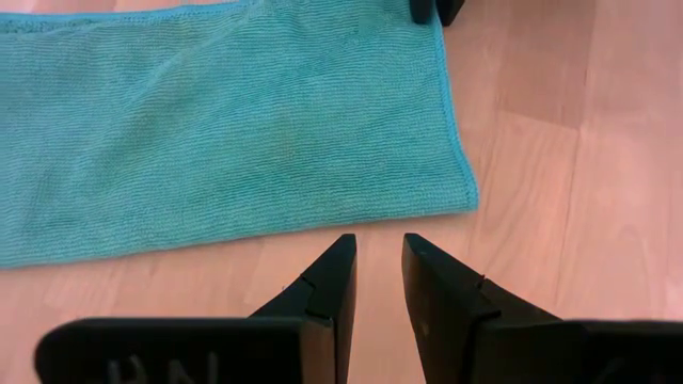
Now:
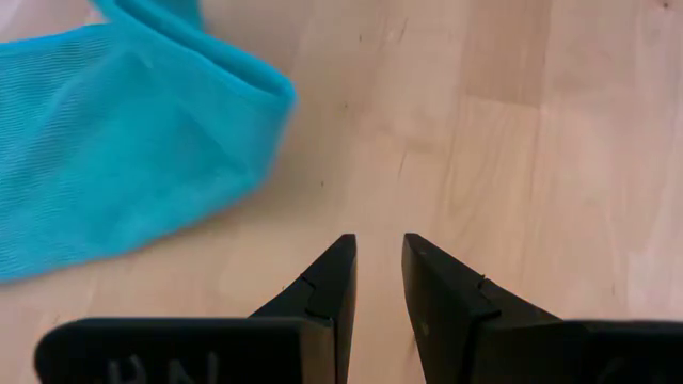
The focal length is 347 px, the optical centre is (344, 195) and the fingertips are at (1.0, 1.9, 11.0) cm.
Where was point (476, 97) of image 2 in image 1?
[514, 114]
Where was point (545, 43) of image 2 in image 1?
[587, 63]
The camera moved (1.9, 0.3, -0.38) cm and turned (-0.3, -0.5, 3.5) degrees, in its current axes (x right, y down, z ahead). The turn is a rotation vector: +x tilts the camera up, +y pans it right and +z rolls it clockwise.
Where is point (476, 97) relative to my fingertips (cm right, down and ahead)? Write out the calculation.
Match in image 1: (514, 114)
Lens distortion: small
Corrected for the turn = (514, 114) rotated by (0.3, 0.5, -3.5) degrees = (513, 101)
Disparity in x = 513 − 476 = 37 px
Pixels from centre = 513 − 344 = 169 px
Depth = (focal length × move right − pixels from centre × move ahead) ÷ disparity = (347 × 1.9 − 169 × (-0.38)) ÷ 37 = (659.3 − (-64.22)) ÷ 37 = 723.52 ÷ 37 = 19.6 cm
Right of the camera = (x − centre x) × depth ÷ focal length = (476 − 344) × 19.6 ÷ 347 = 7.5 cm
Down from the camera = (y − centre y) × depth ÷ focal length = (97 − 195) × 19.6 ÷ 347 = -5.5 cm
Offset = (right, down, depth) − fingertips = (7.5, -5.5, 19.6) − (1.0, 1.9, 11.0) = (6.5, -7.4, 8.6) cm
Would the fingertips close on that exact spot? no
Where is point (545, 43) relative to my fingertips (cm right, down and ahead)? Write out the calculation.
Match in image 1: (587, 63)
Lens distortion: small
Corrected for the turn = (587, 63) rotated by (0.3, 0.5, -3.5) degrees = (583, 45)
Disparity in x = 583 − 545 = 38 px
Pixels from centre = 583 − 344 = 239 px
Depth = (focal length × move right − pixels from centre × move ahead) ÷ disparity = (347 × 1.9 − 239 × (-0.38)) ÷ 38 = (659.3 − (-90.82)) ÷ 38 = 750.12 ÷ 38 = 19.7 cm
Right of the camera ≈ 11.6 cm
Down from the camera ≈ -8.8 cm
Offset = (right, down, depth) − fingertips = (11.6, -8.8, 19.7) − (1.0, 1.9, 11.0) = (10.6, -10.7, 8.7) cm
Would the fingertips close on that exact spot? no
